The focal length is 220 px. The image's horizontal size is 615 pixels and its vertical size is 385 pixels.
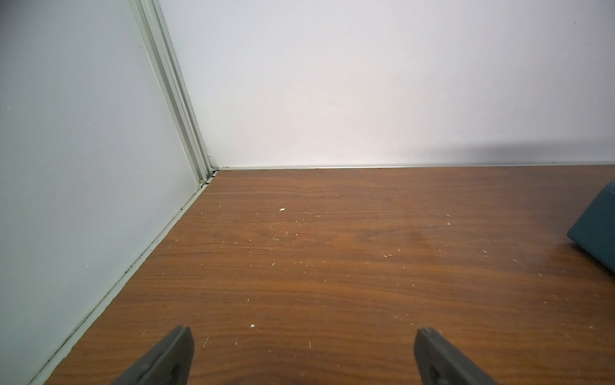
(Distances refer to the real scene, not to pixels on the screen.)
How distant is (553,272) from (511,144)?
1.022 feet

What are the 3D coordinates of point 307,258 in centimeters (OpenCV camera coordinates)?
(-0.1, 6.2, 25.9)

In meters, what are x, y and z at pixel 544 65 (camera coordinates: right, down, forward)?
(0.398, -0.217, 0.362)

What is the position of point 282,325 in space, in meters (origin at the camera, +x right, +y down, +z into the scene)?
(-0.023, 0.105, 0.199)

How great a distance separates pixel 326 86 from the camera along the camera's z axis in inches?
15.97

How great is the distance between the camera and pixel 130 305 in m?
0.224

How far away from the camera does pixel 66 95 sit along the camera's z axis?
0.788 feet

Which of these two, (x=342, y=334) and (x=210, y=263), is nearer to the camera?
(x=342, y=334)

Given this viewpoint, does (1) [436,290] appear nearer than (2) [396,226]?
Yes

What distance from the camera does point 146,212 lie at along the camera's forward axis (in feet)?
1.108

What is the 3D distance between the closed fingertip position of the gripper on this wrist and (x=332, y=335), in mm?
113

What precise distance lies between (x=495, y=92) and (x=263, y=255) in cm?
48.2

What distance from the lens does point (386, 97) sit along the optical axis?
41.0cm

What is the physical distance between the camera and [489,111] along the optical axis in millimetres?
407

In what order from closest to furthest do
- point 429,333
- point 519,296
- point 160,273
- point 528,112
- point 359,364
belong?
point 429,333 < point 359,364 < point 519,296 < point 160,273 < point 528,112

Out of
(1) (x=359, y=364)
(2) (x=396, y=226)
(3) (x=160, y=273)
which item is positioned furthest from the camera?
(2) (x=396, y=226)

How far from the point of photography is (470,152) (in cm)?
45.1

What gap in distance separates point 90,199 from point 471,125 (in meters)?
0.626

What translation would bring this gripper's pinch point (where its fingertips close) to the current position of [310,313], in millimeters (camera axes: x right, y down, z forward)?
(2, 48, 111)

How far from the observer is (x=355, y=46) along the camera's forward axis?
0.369 meters

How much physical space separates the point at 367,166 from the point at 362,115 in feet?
0.346

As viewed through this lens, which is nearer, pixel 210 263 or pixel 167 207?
pixel 210 263

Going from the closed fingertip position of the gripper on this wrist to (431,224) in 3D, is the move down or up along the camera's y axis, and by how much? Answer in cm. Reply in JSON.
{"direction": "up", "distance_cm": 2.3}

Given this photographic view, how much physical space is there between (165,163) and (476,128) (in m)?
0.591

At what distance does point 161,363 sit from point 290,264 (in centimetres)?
18.5

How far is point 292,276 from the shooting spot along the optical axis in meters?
0.240

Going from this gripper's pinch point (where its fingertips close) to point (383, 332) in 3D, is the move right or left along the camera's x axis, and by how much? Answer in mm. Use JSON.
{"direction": "right", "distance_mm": 67}
